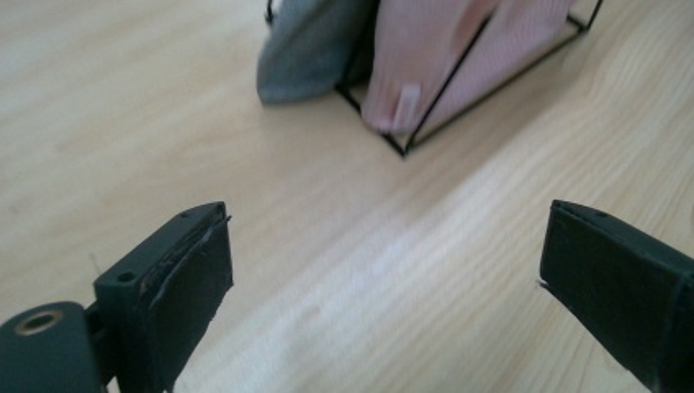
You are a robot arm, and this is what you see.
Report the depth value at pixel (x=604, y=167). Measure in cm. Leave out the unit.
21.5
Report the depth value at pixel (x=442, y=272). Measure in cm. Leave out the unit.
18.5
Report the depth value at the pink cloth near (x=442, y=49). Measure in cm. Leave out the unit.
16.7
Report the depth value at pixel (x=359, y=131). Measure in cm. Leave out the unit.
22.6
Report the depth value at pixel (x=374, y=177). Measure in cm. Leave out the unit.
21.1
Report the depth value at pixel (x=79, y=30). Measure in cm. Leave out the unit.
26.7
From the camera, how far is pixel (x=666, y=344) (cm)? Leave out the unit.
6.3
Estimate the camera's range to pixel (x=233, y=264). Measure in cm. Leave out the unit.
18.7
